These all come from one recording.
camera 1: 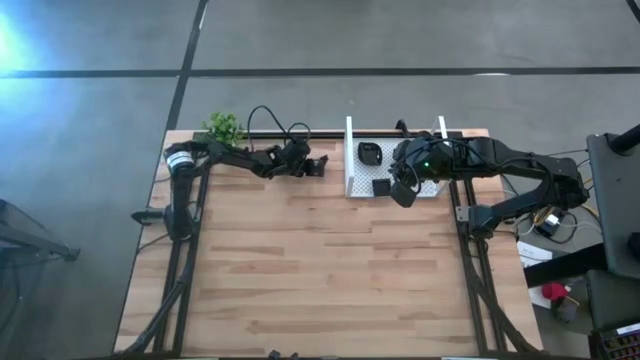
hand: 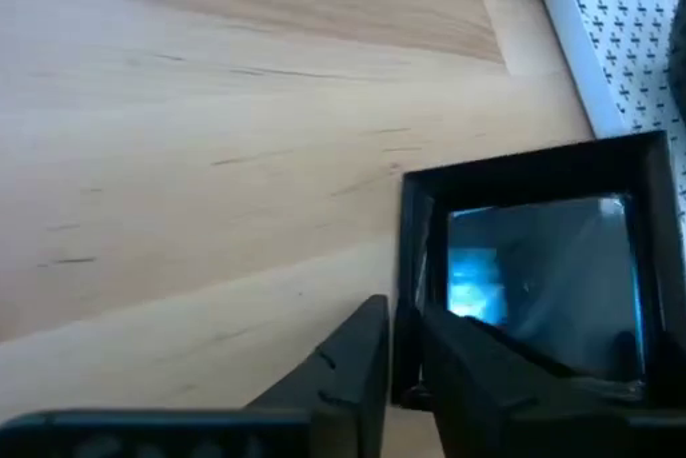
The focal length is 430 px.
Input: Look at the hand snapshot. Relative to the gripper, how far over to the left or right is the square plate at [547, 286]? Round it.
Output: right 3 cm
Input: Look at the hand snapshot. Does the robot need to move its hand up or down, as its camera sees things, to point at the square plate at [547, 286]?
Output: up
